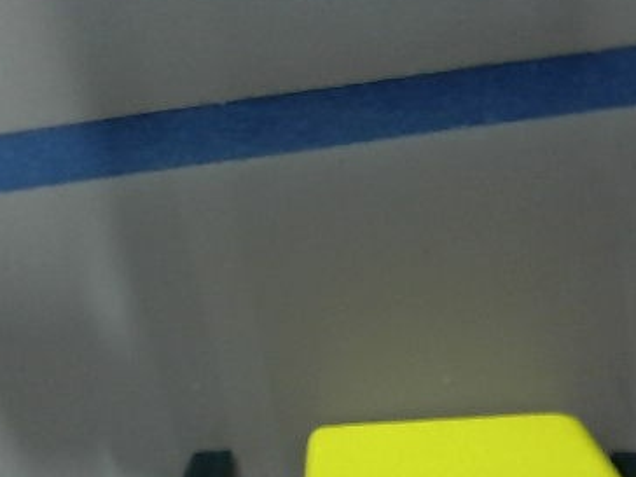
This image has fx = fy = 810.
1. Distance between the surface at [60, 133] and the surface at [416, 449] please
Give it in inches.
3 inches
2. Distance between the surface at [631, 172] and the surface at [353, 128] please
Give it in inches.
2 inches
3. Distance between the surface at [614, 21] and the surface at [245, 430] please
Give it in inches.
4 inches
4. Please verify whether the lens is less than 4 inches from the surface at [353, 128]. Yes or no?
no
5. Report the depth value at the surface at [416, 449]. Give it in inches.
6 inches
